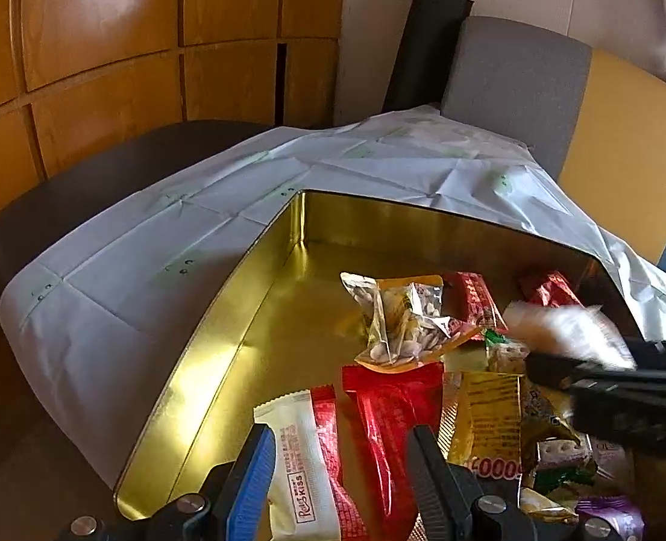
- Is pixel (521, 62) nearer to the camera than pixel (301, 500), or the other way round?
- pixel (301, 500)
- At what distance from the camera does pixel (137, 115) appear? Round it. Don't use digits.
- seventy centimetres
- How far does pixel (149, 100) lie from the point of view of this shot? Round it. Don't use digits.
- seventy-one centimetres
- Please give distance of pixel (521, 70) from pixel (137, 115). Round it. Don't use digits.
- ninety-seven centimetres
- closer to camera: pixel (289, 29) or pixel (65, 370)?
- pixel (65, 370)
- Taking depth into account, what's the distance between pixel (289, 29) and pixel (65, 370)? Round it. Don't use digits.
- one hundred seventeen centimetres
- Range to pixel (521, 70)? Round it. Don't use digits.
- eighty-three centimetres
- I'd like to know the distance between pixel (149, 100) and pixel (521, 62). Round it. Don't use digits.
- ninety-five centimetres
